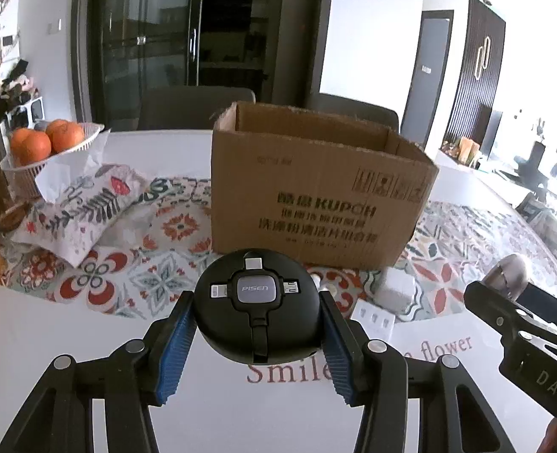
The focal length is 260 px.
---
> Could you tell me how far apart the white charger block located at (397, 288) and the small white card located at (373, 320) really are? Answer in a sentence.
From the white charger block located at (397, 288) to the small white card located at (373, 320) it is 4.8 centimeters.
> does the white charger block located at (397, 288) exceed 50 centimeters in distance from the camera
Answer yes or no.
no
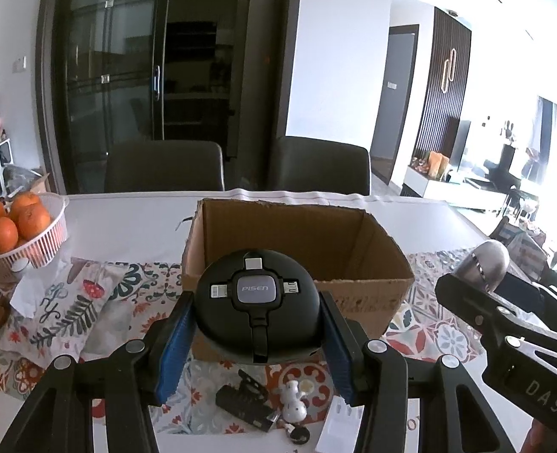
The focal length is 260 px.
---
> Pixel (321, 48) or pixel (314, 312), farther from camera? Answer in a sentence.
Checking pixel (321, 48) against pixel (314, 312), the farther from the camera turns out to be pixel (321, 48).
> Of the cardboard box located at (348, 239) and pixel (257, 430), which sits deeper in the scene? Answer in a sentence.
Comparing how far the cardboard box located at (348, 239) and pixel (257, 430) are from the camera, the farther is the cardboard box located at (348, 239).
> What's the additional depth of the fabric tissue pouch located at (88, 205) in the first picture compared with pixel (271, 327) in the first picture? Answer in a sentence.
The fabric tissue pouch located at (88, 205) in the first picture sits deeper in the scene than pixel (271, 327) in the first picture, by 17.3 centimeters.
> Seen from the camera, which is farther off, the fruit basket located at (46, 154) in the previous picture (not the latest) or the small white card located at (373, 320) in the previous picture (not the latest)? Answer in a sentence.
Depth comparison of the fruit basket located at (46, 154) in the previous picture (not the latest) and the small white card located at (373, 320) in the previous picture (not the latest): the farther is the fruit basket.
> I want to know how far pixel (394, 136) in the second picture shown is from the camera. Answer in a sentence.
Looking through the camera, pixel (394, 136) in the second picture shown is about 344.4 centimeters away.
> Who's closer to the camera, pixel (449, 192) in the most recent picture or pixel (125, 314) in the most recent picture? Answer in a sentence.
Between pixel (449, 192) in the most recent picture and pixel (125, 314) in the most recent picture, the lens is nearest to pixel (125, 314) in the most recent picture.
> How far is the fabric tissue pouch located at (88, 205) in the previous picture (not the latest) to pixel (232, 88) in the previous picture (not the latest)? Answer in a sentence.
distance from the fabric tissue pouch located at (88, 205) in the previous picture (not the latest) to pixel (232, 88) in the previous picture (not the latest) is roughly 58.3 centimeters
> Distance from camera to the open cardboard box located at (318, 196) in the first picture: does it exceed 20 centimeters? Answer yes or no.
yes
